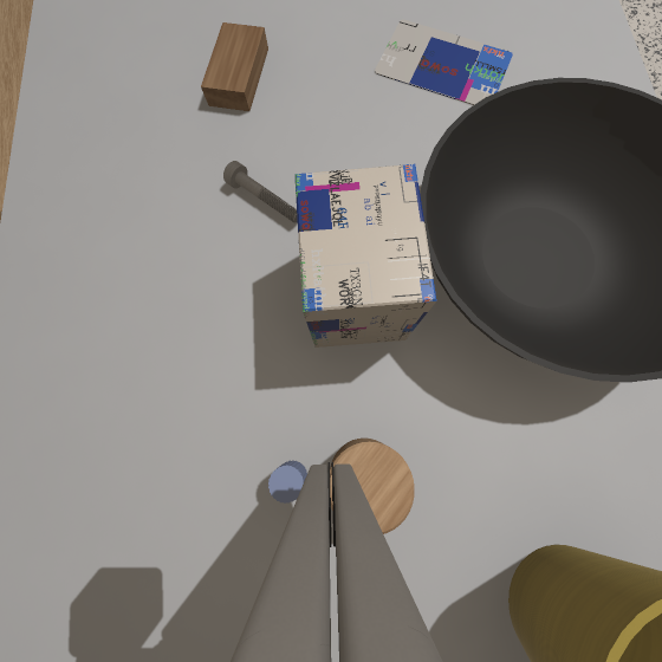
**Question:** What is the depth value of the box at (363,254)? Reply in plain English.
**Answer:** The box at (363,254) has a depth from the camera of 14.4 centimeters.

**Question:** Could you work out the distance between the bowl at (555,225) and the bolt at (241,180)? Reply in plain English.
**Answer:** Between the bowl at (555,225) and the bolt at (241,180), the distance is 19.5 centimeters.

**Question:** Would you say the bowl at (555,225) is behind the cap at (287,481), depth-wise, from the camera's view? Yes or no?
**Answer:** yes

**Question:** What is the true 3D distance from the block at (235,66) to the cap at (287,481)? Reply in plain English.
**Answer:** distance from the block at (235,66) to the cap at (287,481) is roughly 26.3 centimeters

